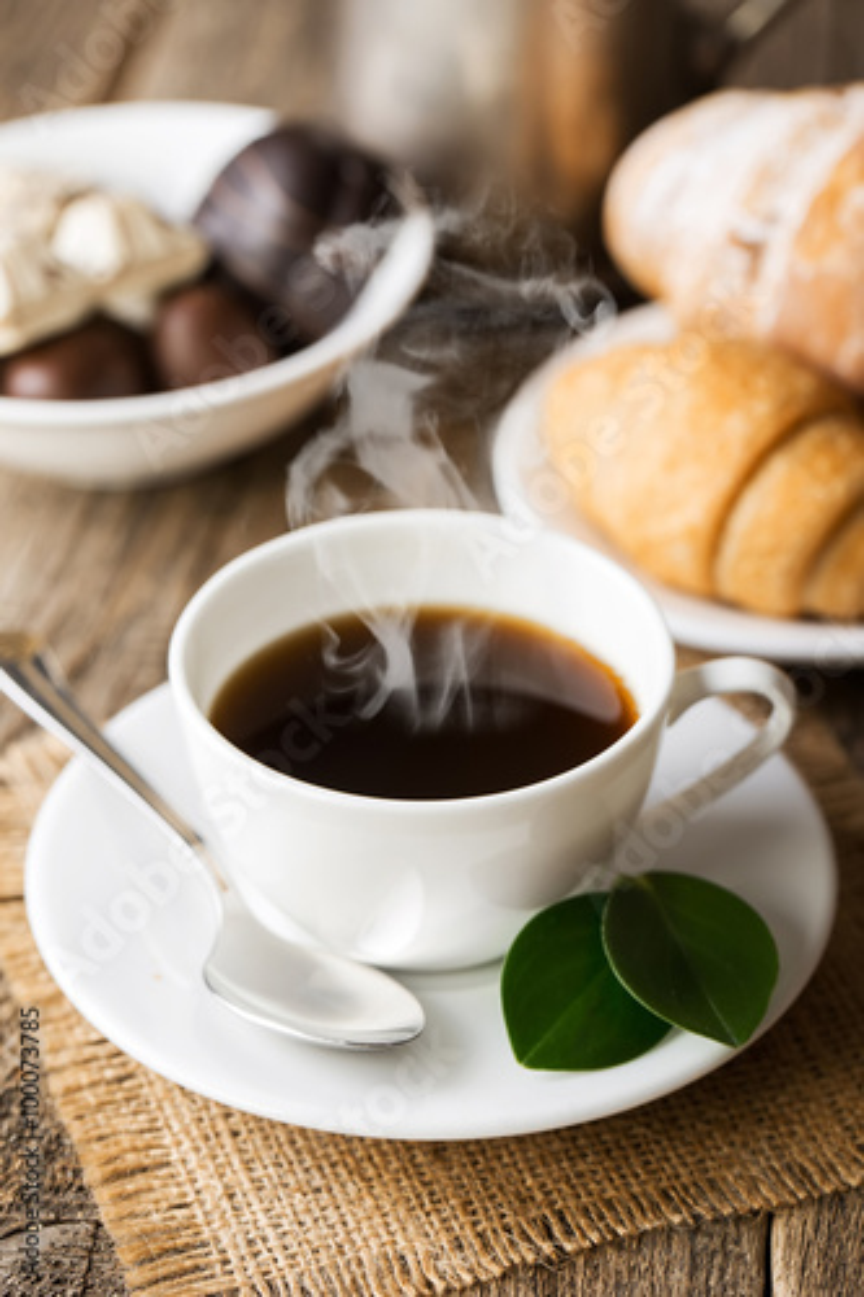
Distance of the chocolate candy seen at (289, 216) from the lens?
The camera is 23.9 in from the chocolate candy seen at (289, 216).
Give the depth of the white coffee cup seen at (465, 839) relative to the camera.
Roughly 15.8 in from the viewpoint.
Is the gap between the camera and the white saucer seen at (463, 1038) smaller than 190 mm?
no
